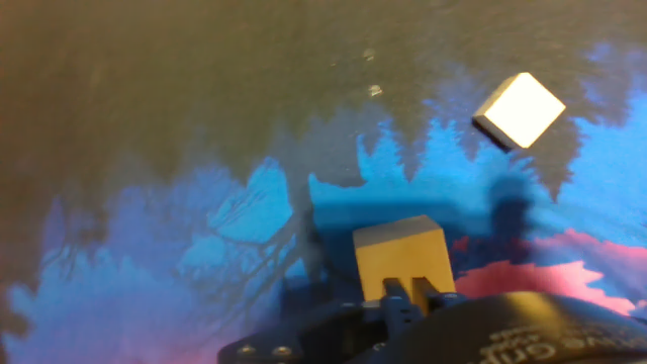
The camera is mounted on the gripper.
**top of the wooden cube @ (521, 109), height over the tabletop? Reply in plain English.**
Measured up from the tabletop, the highest point of the wooden cube @ (521, 109) is at 3.1 cm.

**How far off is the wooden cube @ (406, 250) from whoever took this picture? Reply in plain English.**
The camera is separated from the wooden cube @ (406, 250) by 24.2 cm.

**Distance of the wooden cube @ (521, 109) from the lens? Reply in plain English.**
In this image, the depth of the wooden cube @ (521, 109) is roughly 25.2 cm.

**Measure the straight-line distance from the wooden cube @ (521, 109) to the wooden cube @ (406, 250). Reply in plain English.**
distance from the wooden cube @ (521, 109) to the wooden cube @ (406, 250) is roughly 10.0 cm

